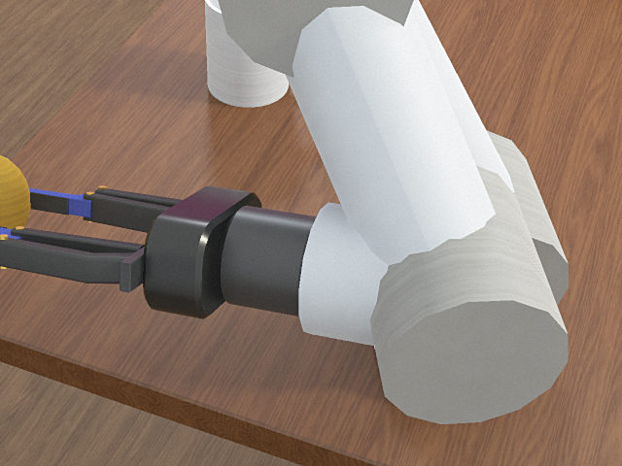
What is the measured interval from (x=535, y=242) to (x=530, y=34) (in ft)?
1.523

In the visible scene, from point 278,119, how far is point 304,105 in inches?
15.30

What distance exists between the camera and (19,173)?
58.8 centimetres

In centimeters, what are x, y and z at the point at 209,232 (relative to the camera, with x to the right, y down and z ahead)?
(-5.0, 0.0, 51.2)

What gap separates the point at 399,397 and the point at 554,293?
16.5cm

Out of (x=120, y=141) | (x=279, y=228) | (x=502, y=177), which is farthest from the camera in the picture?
(x=120, y=141)

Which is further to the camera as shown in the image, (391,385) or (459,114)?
(459,114)

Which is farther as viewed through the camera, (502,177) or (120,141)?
(120,141)

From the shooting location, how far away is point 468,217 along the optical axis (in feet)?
1.598

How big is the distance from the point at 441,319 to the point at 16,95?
1.614 m

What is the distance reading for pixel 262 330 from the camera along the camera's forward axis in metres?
0.708

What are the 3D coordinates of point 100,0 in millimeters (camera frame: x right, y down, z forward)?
(-441, -488, 2187)

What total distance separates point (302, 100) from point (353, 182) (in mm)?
46

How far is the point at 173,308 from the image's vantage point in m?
0.521

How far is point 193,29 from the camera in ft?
3.224

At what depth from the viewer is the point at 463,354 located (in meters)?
0.478

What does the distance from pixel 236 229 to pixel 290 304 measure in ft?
0.152

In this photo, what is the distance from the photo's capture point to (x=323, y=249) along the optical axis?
1.656 feet

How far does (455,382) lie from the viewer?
1.613 ft

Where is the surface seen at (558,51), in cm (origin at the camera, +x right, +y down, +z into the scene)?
(23.2, -17.0, 97.9)

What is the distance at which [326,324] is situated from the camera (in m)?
0.514

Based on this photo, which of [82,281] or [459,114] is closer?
[82,281]

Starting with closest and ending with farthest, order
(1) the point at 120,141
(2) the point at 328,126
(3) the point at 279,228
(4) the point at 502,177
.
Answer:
(2) the point at 328,126 → (3) the point at 279,228 → (4) the point at 502,177 → (1) the point at 120,141
